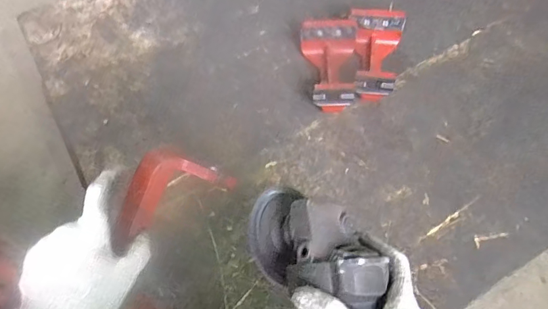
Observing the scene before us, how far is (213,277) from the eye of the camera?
0.679 metres

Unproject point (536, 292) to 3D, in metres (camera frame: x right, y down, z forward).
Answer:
(0.456, 0.240, 0.765)

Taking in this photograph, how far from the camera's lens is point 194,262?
0.691 metres

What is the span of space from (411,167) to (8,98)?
35.53 inches

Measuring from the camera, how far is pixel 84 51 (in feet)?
3.045

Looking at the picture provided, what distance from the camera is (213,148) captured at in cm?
80.2

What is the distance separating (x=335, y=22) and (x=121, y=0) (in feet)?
1.643

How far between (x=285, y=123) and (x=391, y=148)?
0.197 metres

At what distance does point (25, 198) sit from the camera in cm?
95.5

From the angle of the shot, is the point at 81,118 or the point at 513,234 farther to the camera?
the point at 81,118

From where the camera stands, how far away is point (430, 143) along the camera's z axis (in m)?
0.787

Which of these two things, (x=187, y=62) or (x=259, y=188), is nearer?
(x=259, y=188)

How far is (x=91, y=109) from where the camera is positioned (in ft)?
2.816

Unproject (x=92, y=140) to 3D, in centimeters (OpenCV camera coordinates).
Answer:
(-34.1, -2.7, 82.9)

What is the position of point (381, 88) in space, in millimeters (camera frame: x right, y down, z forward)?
(193, -118, 789)

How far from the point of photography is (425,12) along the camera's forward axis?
938 mm

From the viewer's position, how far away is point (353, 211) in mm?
731

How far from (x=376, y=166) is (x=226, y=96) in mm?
317

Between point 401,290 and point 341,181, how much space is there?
0.412 m

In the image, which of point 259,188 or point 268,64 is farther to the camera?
point 268,64

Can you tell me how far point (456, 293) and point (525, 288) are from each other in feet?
0.653
